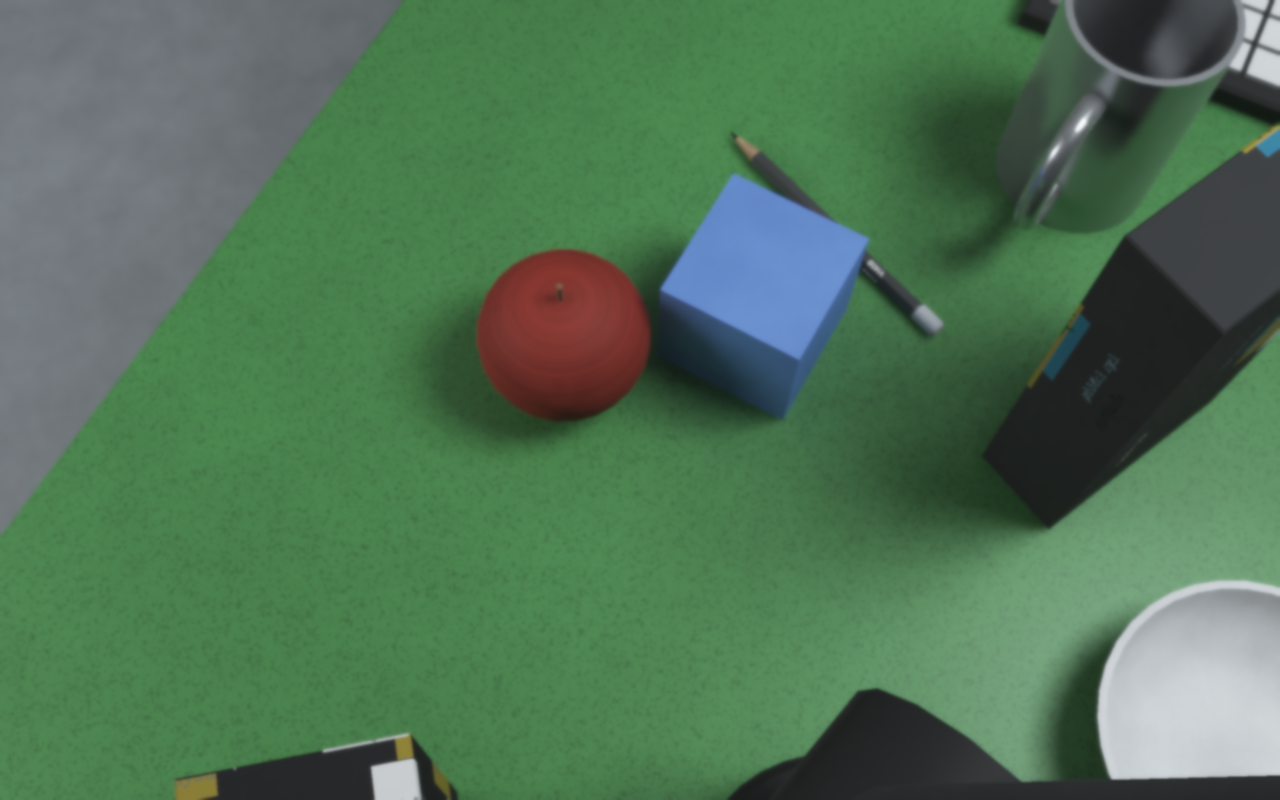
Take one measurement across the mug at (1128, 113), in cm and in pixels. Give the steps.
Physical size ≈ 6.6 cm
Endpoints: (1030, 71), (1183, 137)
Size in the image = √((1183 − 1030)² + (137 − 71)²) = 167 px
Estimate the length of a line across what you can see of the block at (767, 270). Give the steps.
Physical size ≈ 8.3 cm
Endpoints: (710, 382), (801, 206)
Size in the image = √((801 − 710)² + (382 − 206)²) = 198 px
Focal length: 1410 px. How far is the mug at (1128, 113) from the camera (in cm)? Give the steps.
Distance from the camera = focal length × physical size ÷ size in the image = 1410 × 6.6 ÷ 167 = 55.7 cm
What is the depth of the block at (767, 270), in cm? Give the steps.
Distance from the camera = focal length × physical size ÷ size in the image = 1410 × 8.3 ÷ 198 = 59.1 cm
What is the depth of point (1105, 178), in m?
0.589
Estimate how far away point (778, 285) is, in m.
0.551
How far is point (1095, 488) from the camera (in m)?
0.560
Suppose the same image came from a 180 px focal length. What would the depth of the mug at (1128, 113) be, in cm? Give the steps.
Distance from the camera = focal length × physical size ÷ size in the image = 180 × 6.6 ÷ 167 = 7.1 cm
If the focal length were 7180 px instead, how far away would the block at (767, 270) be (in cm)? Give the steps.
Distance from the camera = focal length × physical size ÷ size in the image = 7180 × 8.3 ÷ 198 = 301.0 cm
